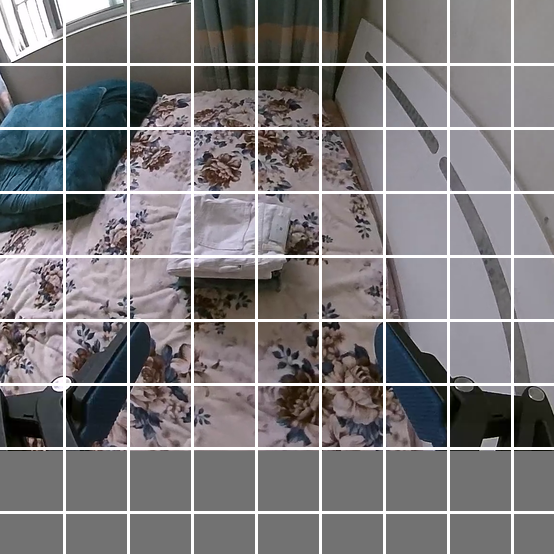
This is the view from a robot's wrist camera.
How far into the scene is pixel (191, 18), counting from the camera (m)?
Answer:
about 1.35 m
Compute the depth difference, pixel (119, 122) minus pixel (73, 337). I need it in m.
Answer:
about 0.48 m
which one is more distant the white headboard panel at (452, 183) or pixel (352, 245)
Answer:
pixel (352, 245)
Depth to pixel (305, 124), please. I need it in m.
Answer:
about 1.35 m
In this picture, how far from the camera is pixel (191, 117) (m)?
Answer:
about 1.37 m
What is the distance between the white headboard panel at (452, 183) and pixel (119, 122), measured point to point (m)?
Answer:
about 1.37 m
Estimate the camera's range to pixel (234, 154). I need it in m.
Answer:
about 1.20 m
